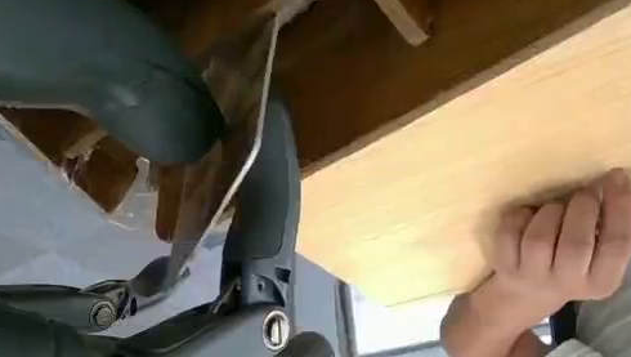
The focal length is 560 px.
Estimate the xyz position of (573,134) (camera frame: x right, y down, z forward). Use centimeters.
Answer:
(16.5, -2.8, 38.9)

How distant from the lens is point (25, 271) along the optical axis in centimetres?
232.0

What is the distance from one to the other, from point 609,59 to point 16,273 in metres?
2.55

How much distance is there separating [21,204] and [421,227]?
5.821 ft

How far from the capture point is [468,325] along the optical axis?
0.62m

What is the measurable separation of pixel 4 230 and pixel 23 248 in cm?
16.4

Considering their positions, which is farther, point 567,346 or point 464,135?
point 567,346

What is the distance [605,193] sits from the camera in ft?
1.42

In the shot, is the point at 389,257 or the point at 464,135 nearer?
the point at 464,135

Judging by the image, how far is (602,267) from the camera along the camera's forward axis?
1.432 ft

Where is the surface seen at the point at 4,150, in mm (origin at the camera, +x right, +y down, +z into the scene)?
(-945, -89, 1581)

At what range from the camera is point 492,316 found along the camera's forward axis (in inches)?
23.10

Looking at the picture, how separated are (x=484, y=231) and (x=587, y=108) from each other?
159 mm

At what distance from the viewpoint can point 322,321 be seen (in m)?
1.45

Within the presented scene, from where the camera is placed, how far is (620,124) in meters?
0.39

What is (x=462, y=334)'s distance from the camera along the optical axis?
639 mm

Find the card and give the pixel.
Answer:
[237, 137]
